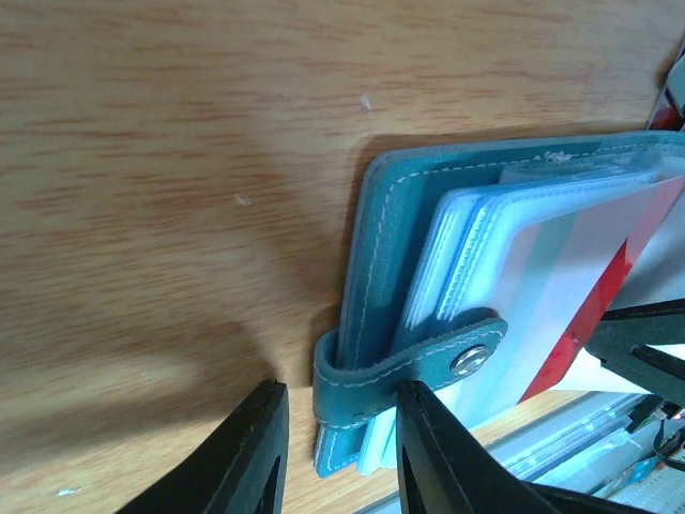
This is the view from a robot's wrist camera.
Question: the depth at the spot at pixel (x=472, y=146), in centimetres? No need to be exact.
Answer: 7

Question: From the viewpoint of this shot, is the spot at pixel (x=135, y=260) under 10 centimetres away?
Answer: yep

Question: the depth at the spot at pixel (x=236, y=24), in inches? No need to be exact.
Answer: 2

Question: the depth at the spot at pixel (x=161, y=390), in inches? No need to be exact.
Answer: 3

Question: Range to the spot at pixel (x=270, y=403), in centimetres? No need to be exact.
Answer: 8

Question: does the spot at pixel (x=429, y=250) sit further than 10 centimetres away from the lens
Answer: nope

